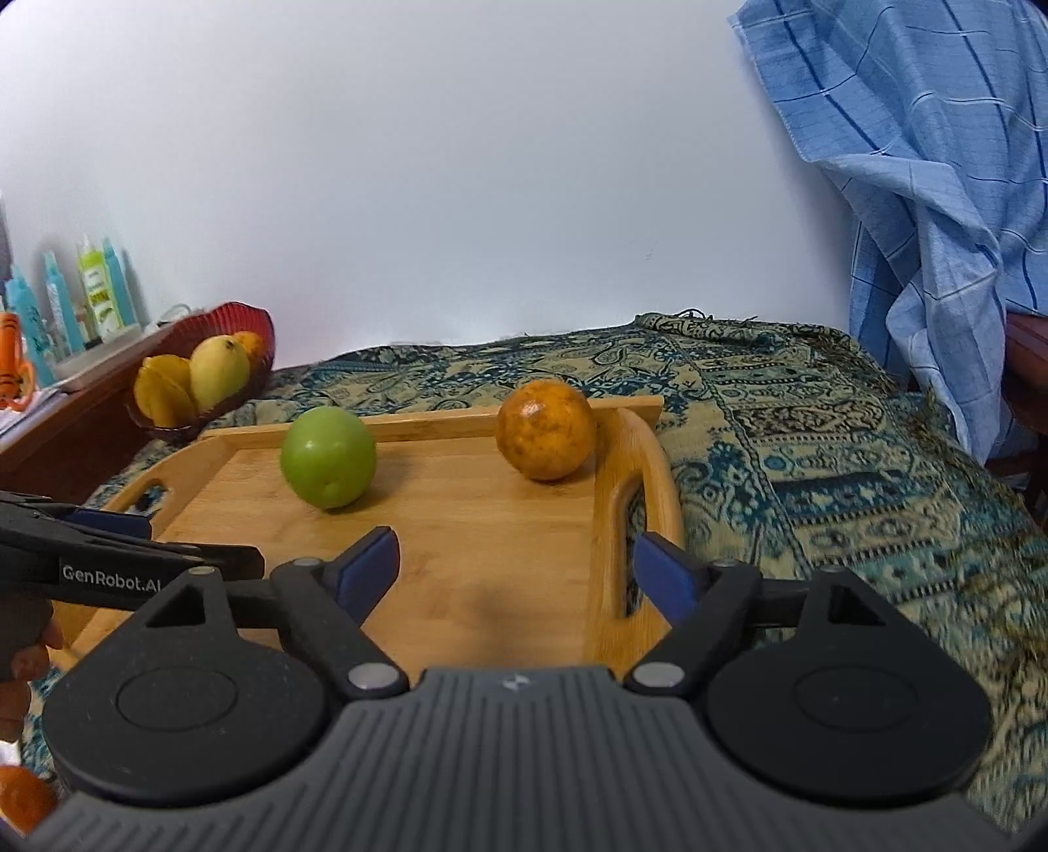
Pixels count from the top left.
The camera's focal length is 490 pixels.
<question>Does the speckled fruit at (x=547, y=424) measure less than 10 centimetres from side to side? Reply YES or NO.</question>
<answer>YES</answer>
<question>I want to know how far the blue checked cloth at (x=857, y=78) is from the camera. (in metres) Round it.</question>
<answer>Close to 0.38 metres.</answer>
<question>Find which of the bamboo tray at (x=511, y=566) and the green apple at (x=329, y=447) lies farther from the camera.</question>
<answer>The green apple is deeper.</answer>
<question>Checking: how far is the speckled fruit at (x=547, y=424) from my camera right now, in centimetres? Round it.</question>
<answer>I'd say 25 centimetres.</answer>
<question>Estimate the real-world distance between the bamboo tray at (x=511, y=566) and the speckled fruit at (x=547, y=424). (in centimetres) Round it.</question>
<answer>They're about 7 centimetres apart.</answer>
